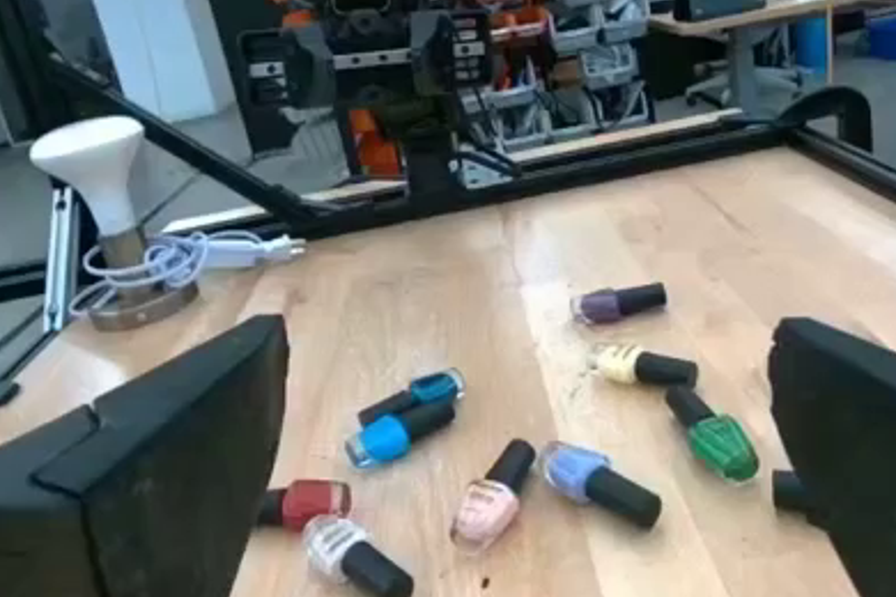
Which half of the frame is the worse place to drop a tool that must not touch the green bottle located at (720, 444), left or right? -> Right.
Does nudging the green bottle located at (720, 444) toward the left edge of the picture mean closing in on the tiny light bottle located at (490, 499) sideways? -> Yes.
